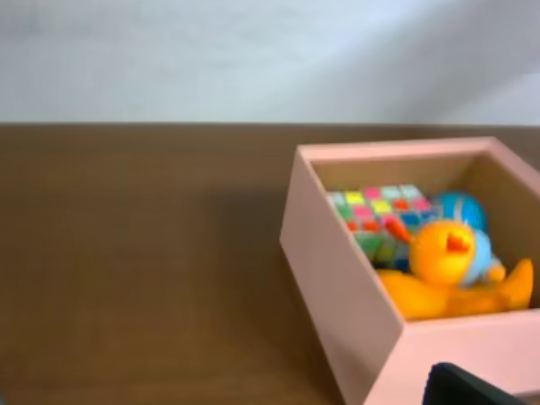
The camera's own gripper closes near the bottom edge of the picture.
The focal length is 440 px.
With respect to the gripper tips, the lateral displacement of the colour cube at <370, 205> is 13.4 cm to the right.
Right now, the blue ball at <457, 206> is 36.5 cm from the gripper tips.
The remaining forward travel before the fingers are even with the colour cube at <370, 205> is 28.9 cm.
